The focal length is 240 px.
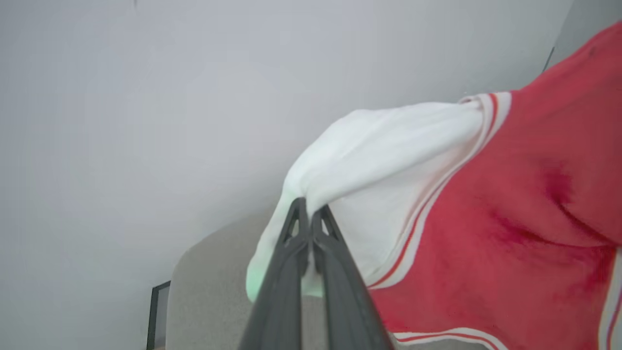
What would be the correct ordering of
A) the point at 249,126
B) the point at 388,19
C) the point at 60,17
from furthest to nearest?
the point at 249,126, the point at 388,19, the point at 60,17

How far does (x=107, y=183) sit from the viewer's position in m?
0.468

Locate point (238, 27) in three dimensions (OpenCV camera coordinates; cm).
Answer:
(-10.1, -20.3, 34.0)

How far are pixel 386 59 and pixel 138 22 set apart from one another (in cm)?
38.6

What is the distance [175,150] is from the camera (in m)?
0.466

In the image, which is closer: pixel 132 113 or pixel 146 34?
pixel 146 34

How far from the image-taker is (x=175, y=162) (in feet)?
1.597

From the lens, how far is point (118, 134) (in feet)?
1.358

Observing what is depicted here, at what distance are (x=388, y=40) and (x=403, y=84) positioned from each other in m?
0.104

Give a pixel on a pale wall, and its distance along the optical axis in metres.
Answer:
(146, 97), 0.380 metres

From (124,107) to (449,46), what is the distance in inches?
22.90

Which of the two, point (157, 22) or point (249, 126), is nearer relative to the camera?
point (157, 22)

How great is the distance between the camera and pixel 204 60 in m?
0.361

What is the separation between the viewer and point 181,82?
0.376 metres

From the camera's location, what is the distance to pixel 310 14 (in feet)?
1.146

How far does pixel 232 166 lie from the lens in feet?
1.732

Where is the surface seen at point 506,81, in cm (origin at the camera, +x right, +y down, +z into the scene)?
(45.9, -20.2, 53.6)

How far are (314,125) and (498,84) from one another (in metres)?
0.441

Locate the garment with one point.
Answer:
(389, 146)
